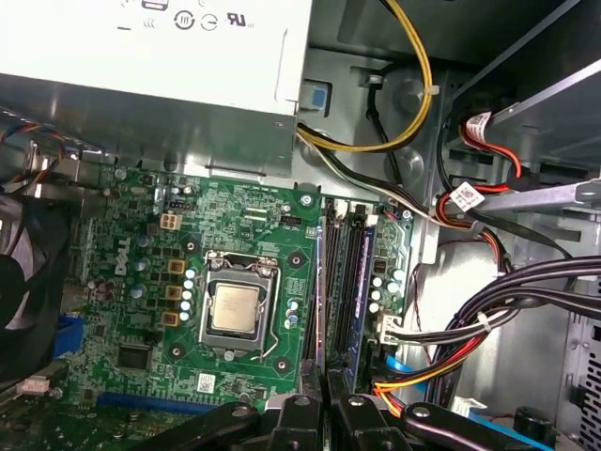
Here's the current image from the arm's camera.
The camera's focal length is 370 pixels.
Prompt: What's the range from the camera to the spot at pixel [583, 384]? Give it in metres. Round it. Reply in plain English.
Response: In camera coordinates, the spot at pixel [583, 384] has a depth of 0.28m.

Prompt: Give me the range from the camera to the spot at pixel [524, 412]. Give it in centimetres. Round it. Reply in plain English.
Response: The camera is separated from the spot at pixel [524, 412] by 26cm.

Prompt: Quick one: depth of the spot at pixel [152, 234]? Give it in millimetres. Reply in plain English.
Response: Relative to the camera, the spot at pixel [152, 234] sits at a depth of 257mm.

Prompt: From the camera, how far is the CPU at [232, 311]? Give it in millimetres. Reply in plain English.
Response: In camera coordinates, the CPU at [232, 311] has a depth of 257mm.

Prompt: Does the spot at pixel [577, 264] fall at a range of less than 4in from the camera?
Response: Nope.

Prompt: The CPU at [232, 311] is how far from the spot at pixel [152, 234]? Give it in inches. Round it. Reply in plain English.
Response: The spot at pixel [152, 234] and the CPU at [232, 311] sit about 3in from each other.

